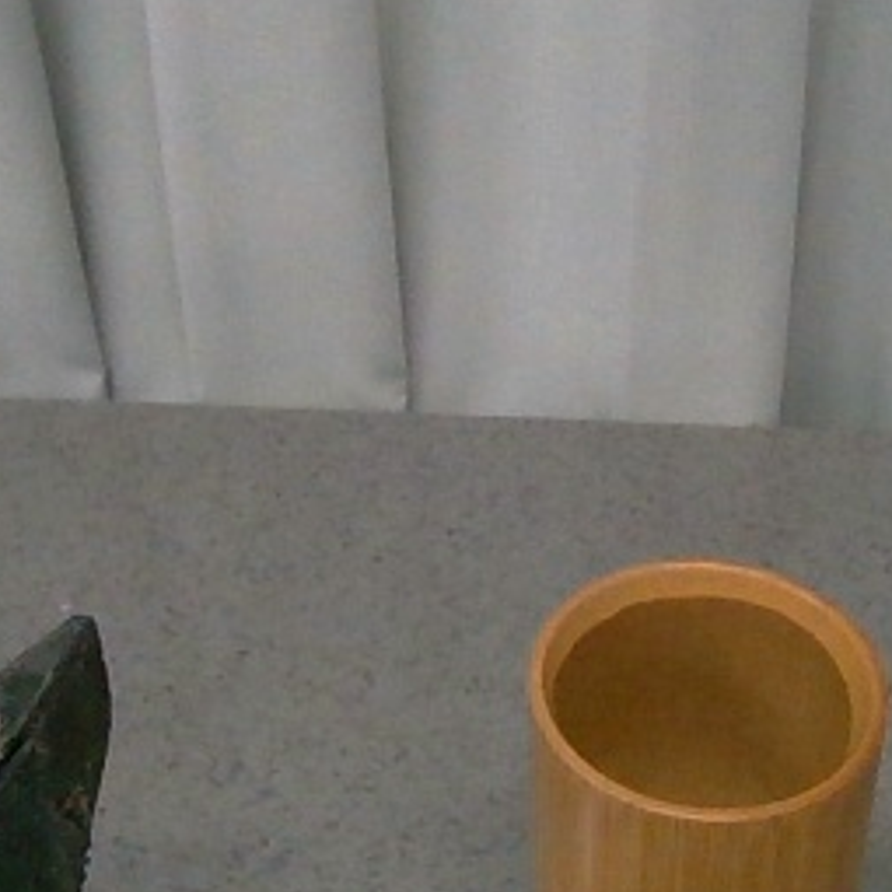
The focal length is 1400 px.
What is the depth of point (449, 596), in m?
0.52
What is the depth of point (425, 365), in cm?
64.4
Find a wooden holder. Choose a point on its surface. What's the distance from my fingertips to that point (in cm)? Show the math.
Where the fingertips would meet: at (645, 654), depth ≈ 10.0 cm
Wooden holder: at (701, 694), depth ≈ 34.9 cm
Forward = object depth - fingertip depth = 34.9 - 10.0 = 24.9 cm
Right of the fingertips ≈ 3.4 cm
Down from the fingertips ≈ 6.6 cm
Distance = sqrt(forward^2 + right^2 + down^2) = sqrt(24.9^2 + 3.4^2 + 6.6^2) = 26.0 cm
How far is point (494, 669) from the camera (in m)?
0.49
